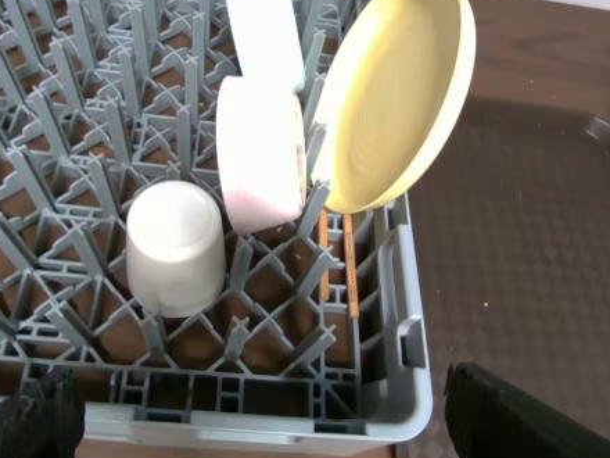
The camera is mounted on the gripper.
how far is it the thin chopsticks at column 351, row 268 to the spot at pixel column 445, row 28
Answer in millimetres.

About 190 mm.

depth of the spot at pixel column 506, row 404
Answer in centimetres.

About 7.4 cm.

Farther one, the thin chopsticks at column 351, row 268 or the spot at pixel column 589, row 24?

The spot at pixel column 589, row 24.

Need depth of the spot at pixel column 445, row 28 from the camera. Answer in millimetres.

About 305 mm.

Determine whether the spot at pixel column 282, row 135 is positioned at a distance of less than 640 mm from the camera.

Yep.

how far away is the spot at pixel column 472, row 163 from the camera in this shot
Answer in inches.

About 19.3 in.

